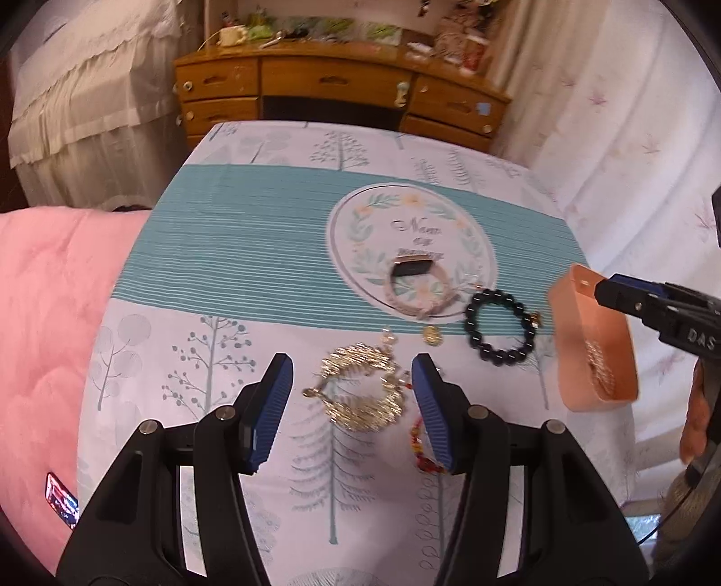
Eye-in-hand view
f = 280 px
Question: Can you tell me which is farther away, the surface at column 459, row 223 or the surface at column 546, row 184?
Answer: The surface at column 546, row 184

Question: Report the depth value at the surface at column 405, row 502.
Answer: 160 millimetres

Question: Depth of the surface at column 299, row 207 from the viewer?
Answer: 309 millimetres

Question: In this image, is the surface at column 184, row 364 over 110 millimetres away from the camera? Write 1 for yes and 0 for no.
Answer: 1

